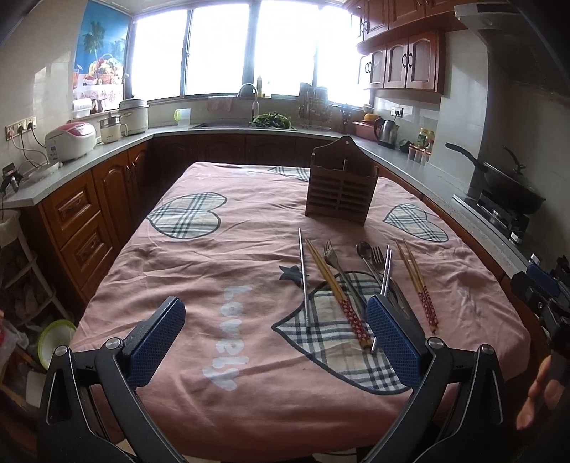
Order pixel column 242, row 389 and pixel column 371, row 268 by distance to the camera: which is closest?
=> pixel column 242, row 389
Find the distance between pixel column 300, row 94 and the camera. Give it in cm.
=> 161.2
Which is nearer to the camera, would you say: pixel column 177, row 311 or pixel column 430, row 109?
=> pixel column 177, row 311
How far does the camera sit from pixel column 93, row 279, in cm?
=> 82.3
